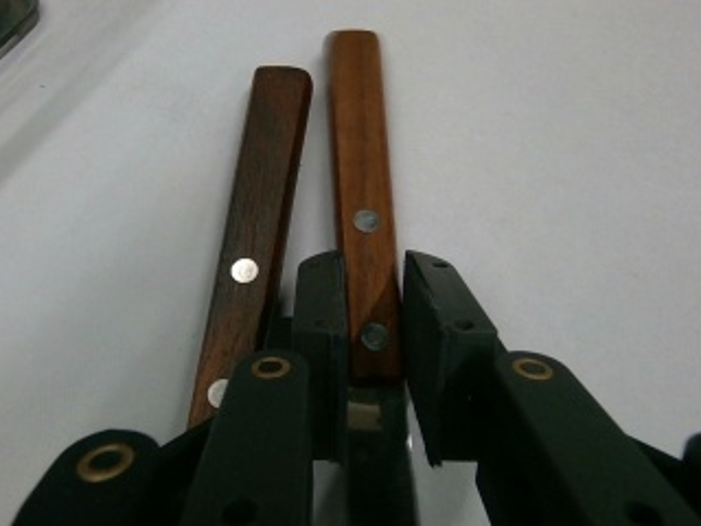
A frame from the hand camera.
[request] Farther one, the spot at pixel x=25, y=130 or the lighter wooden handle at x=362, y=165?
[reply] the spot at pixel x=25, y=130
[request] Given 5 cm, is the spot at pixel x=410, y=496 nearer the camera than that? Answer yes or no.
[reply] no
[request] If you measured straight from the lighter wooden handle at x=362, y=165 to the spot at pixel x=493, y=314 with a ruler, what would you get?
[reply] around 4.7 cm
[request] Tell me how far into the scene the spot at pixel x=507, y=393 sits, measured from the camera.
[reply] around 6.4 cm
